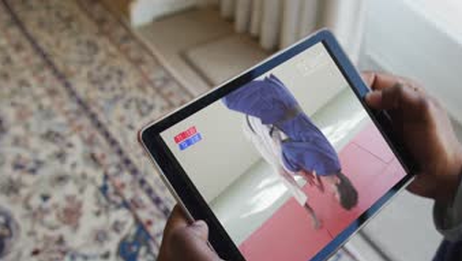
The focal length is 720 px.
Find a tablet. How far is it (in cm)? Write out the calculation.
Pixel: (281, 161)
Endpoints: (191, 216), (365, 107)
Size in the image = √((365 - 191)² + (216 - 107)²) = 205 px
Real size ≈ 18.9 cm
Distance = focal length × real size / size in the image = 720 × 18.9 / 205 = 66.4 cm
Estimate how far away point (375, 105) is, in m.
0.718
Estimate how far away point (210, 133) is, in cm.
63.1
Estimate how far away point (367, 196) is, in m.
0.699
